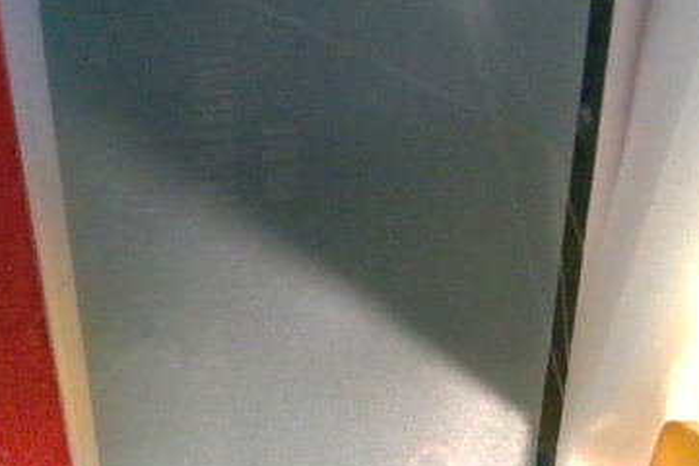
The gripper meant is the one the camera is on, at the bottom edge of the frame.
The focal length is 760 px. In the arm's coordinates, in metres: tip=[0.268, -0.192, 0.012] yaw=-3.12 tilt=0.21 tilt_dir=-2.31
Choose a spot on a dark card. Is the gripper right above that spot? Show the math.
Dark card: at (301, 241)
Where the gripper would land: (272, 459)
Error right in the picture ≈ 0.003 m
Error up in the picture ≈ 0.029 m
Picture right, in the arm's axes = (cos(yaw), sin(yaw)) = (cos(-3.12), sin(-3.12)) = (-1.000, -0.022)
Picture up, in the arm's axes = (-sin(yaw), cos(yaw)) = (0.022, -1.000)
Move = error right × picture right + error up × picture up = 0.003 × (-1.000, -0.022) + 0.029 × (0.022, -1.000) = (-0.002, -0.029) m
Target = tip + move = (0.268, -0.192) + (-0.002, -0.029) = (0.266, -0.221) m
Length of the move = √((-0.002)² + (-0.029)²) = 0.029 m
Lined up (within 0.02 m)? 0.029 ≥ 0.02, so no
